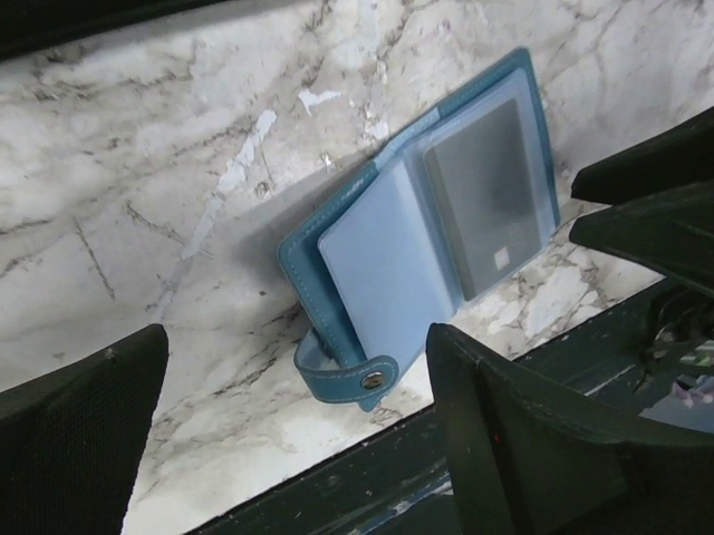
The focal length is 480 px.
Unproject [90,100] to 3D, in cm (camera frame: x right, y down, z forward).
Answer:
(-8.2, -5.2, 14.3)

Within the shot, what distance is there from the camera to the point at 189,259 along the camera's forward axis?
0.578 feet

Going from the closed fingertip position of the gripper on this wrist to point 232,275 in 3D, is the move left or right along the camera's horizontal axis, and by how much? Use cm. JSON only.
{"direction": "left", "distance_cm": 3.1}

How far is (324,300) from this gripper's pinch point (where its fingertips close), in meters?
0.04

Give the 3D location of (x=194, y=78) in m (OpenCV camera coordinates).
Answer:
(-0.054, -0.063, 0.158)

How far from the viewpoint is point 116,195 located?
15.6 centimetres

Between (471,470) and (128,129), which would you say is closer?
(471,470)

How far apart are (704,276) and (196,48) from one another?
213 mm

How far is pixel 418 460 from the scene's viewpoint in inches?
11.51

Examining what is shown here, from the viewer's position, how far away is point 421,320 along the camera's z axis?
0.760 ft

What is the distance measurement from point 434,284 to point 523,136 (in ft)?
0.27

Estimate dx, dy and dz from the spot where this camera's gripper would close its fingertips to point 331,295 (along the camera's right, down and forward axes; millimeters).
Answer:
(9, -9, 43)

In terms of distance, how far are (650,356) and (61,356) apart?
40.9cm

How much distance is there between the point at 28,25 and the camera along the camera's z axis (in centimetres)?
10.3

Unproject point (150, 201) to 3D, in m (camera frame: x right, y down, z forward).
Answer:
(-0.072, -0.023, 0.162)

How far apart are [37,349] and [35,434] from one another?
101 millimetres

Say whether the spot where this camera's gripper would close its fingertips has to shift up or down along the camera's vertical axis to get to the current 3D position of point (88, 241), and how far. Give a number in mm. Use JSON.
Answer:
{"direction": "up", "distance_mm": 29}

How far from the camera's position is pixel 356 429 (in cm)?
25.4

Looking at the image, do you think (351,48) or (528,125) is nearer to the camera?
(351,48)

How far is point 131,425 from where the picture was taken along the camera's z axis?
0.11m

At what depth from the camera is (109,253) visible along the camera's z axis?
160mm

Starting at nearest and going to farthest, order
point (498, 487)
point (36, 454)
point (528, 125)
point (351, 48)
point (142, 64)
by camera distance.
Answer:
point (36, 454) < point (498, 487) < point (142, 64) < point (351, 48) < point (528, 125)

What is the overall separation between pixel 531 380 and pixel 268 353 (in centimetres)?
13.2

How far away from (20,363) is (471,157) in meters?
0.20

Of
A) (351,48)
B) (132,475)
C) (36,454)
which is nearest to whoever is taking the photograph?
(36,454)

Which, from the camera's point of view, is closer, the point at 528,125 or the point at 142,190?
the point at 142,190

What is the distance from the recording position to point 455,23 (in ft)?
0.68
